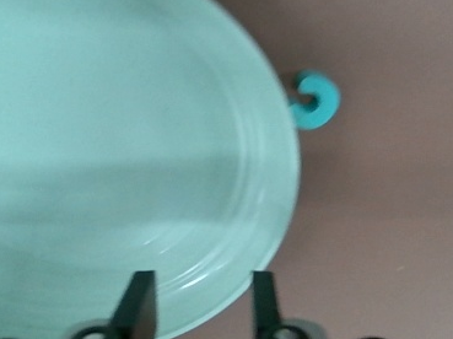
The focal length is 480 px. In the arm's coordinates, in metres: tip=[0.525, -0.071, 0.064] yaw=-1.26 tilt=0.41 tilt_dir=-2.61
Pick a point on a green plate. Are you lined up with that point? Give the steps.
Green plate: at (60, 124)
Going straight down, the gripper lands at: (195, 190)
Error right in the image ≈ -0.055 m
Error up in the image ≈ 0.037 m
Image right, in the arm's axes = (cos(yaw), sin(yaw)) = (cos(-1.26), sin(-1.26)) = (0.306, -0.952)
Image up, in the arm's axes = (-sin(yaw), cos(yaw)) = (0.952, 0.306)
Move = error right · image right + error up · image up = -0.055 · (0.306, -0.952) + 0.037 · (0.952, 0.306) = (0.018, 0.064) m
New position = tip + move = (0.525, -0.071) + (0.018, 0.064) = (0.543, -0.007) m
Length of the move = √(0.018² + 0.064²) = 0.066 m
Lined up (within 0.02 m)? 0.066 ≥ 0.02, so no
